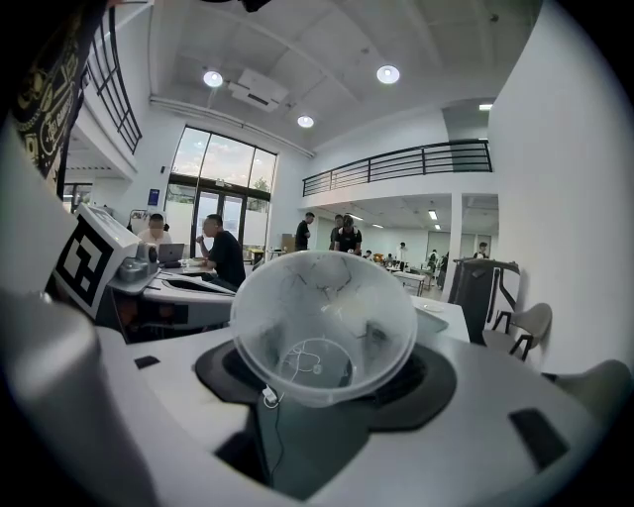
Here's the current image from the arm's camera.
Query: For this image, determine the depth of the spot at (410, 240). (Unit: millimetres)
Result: ~5840 mm
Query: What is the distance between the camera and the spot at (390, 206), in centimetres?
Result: ~440 cm
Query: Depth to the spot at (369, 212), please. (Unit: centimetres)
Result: ~563 cm
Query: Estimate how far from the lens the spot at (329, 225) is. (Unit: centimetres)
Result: ~682 cm
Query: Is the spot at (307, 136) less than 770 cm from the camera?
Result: yes
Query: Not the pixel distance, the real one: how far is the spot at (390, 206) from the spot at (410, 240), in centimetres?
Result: ~235 cm
